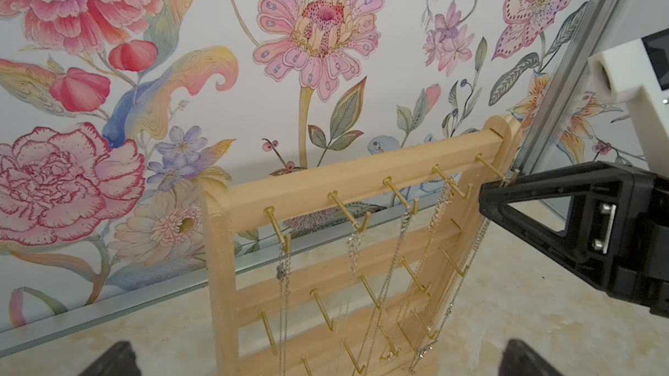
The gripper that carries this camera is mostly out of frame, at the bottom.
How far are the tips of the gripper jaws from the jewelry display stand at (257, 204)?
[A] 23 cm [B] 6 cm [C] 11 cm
[C]
